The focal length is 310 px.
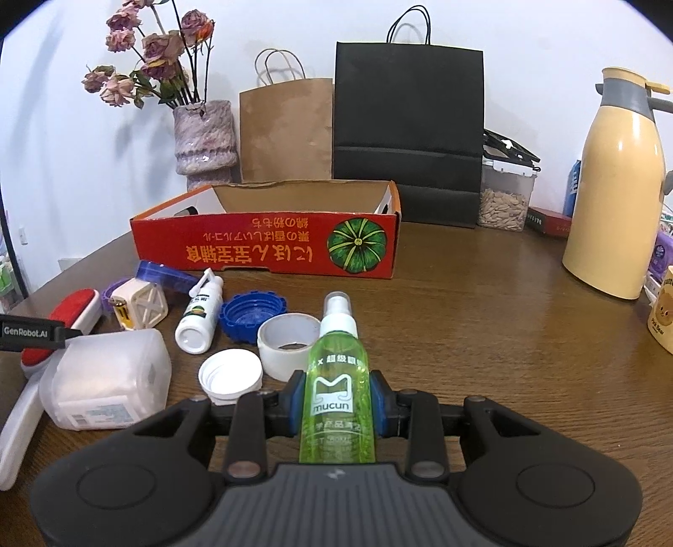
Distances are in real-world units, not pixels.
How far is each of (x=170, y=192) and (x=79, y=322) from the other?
0.606 metres

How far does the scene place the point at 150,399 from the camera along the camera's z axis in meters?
0.147

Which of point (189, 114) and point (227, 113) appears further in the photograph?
point (227, 113)

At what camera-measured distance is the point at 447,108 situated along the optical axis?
0.408 metres

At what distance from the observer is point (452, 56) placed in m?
0.361

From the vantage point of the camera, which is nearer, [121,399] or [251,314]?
[121,399]

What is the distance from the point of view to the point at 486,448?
62 mm

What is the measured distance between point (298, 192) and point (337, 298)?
1.203 feet

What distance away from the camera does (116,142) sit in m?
0.630

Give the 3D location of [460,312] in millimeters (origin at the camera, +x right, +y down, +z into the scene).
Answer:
(111, 8, 266)

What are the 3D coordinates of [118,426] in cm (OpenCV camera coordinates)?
(-13.1, 7.3, 14.2)

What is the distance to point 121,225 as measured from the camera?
76.5 centimetres

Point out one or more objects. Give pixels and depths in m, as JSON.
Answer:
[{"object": "green spray bottle", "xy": [337, 391], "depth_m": 0.118}, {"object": "open red cardboard box", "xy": [265, 248], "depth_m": 0.316}]

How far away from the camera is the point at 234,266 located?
0.336 metres

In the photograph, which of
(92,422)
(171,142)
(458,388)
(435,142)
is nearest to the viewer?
(92,422)

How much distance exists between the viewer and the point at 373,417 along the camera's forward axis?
11.2cm

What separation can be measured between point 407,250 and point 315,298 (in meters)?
0.167

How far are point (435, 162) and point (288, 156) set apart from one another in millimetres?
265
